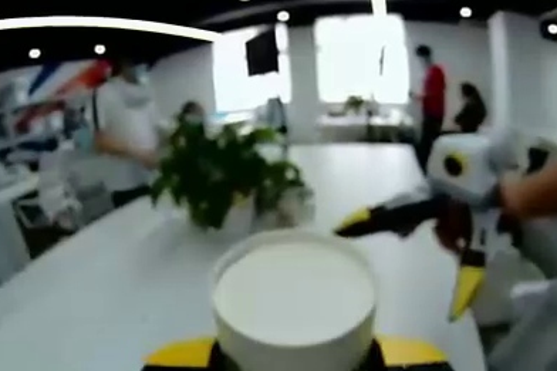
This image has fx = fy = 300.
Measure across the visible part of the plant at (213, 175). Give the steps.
Real size ≈ 39.6 cm
Edges: (158, 171), (303, 184)
Apparent size = √((303 − 158)² + (184 − 171)²) = 146 px
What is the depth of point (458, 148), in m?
0.257
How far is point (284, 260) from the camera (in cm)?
10.2
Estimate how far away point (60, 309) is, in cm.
52.5
